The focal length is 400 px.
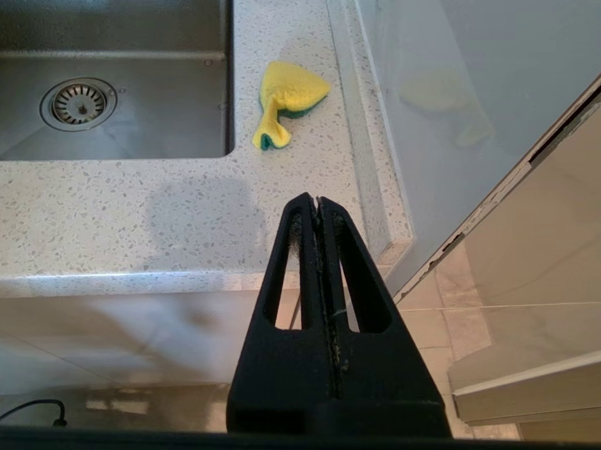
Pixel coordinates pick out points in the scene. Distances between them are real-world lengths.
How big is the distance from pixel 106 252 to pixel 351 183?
19.6cm

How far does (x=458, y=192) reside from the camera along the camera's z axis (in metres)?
0.219

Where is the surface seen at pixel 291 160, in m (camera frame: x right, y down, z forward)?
(-0.008, -0.054, 0.341)

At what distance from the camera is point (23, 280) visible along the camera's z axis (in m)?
0.270

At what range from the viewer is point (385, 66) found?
0.320 m

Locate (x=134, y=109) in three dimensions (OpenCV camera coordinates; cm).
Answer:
(-26.3, -18.3, 62.4)

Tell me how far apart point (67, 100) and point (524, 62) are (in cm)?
65.8

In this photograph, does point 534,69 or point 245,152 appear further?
point 245,152

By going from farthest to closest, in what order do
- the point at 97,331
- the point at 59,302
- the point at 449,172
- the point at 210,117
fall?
the point at 210,117
the point at 97,331
the point at 59,302
the point at 449,172

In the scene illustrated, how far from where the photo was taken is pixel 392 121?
0.308 meters

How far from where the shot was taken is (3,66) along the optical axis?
24.91 inches

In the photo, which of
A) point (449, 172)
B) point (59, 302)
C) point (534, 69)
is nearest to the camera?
point (534, 69)

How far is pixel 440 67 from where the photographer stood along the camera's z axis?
23.1cm

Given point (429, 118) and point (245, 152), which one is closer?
point (429, 118)

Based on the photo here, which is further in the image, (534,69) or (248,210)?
(248,210)

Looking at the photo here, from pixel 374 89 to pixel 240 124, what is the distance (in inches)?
4.63

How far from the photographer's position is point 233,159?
33.5cm

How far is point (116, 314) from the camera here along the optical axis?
0.341 meters

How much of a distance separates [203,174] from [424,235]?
0.175m

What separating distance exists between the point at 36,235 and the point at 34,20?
504 millimetres

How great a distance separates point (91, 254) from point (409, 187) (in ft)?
0.749

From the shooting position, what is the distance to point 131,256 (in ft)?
0.929

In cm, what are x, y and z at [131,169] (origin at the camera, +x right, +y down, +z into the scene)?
(-13.6, -4.5, 31.9)
